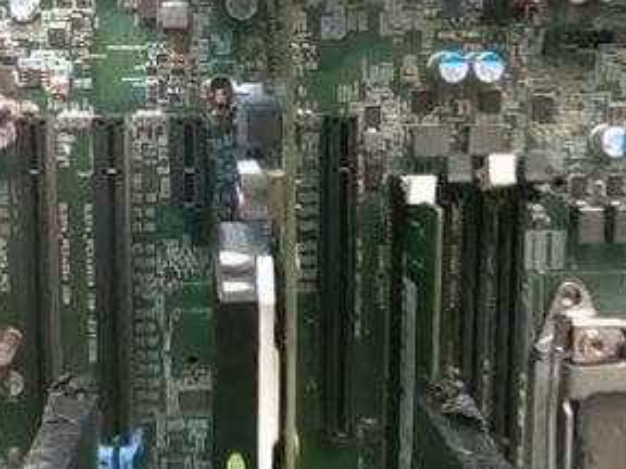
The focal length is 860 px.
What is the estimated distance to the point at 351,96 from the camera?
9.23 inches

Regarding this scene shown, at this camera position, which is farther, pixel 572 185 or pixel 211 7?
pixel 572 185

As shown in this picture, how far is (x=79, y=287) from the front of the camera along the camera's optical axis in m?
0.234

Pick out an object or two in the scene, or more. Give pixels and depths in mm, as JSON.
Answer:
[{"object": "gpu", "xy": [244, 441], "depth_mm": 175}, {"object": "motherboard", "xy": [435, 161], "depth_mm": 241}]

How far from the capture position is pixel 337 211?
0.769 ft

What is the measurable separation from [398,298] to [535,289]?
0.041 metres

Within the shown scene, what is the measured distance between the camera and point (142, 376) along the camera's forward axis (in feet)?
0.793

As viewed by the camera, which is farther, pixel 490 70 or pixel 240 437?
pixel 490 70

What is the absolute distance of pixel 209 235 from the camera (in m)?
0.236

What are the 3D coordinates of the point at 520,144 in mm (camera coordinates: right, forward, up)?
(57, 244, 26)

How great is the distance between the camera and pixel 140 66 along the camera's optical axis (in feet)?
0.736

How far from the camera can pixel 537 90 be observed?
24.2 cm

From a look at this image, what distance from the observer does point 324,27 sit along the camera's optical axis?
230mm

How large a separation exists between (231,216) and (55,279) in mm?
51

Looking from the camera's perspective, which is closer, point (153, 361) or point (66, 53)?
point (66, 53)

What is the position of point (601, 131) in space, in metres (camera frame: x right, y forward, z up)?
(0.078, 0.242, 0.029)

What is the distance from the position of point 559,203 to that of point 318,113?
73 mm

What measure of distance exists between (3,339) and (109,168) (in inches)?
2.17
